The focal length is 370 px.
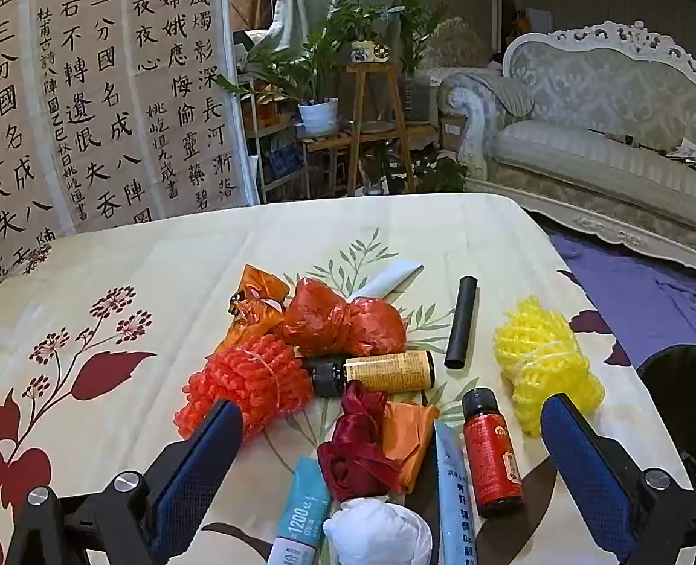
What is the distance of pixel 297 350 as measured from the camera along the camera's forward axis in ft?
0.80

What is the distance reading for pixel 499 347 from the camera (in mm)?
207

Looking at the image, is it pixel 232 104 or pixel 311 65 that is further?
pixel 311 65

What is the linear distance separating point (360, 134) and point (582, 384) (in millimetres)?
1334

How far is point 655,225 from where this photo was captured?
3.859 feet

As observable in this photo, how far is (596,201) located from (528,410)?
1.59 m

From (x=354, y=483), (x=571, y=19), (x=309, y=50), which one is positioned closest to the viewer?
(x=354, y=483)

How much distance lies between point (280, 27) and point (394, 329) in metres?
1.50

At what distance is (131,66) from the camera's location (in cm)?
78.0

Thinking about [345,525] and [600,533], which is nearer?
[600,533]

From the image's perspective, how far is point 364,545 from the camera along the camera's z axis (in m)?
0.12

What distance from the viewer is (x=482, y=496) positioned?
0.14 meters

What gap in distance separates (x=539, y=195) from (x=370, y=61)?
0.96 meters

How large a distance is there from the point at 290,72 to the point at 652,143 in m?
1.85

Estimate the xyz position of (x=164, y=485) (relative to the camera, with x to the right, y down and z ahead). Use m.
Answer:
(-0.044, 0.045, 0.068)

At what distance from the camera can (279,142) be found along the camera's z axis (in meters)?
1.54

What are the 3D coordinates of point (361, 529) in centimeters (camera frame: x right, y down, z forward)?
(0.3, 9.8, 12.3)

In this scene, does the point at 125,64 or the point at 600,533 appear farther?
the point at 125,64

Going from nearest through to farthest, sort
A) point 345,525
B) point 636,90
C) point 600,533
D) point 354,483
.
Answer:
point 600,533, point 345,525, point 354,483, point 636,90

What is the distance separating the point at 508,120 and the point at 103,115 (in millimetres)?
1697

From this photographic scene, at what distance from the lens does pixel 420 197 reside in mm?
457

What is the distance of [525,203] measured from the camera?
158.2cm

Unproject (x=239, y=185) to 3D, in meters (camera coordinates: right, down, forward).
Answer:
(-0.384, -0.341, 1.233)
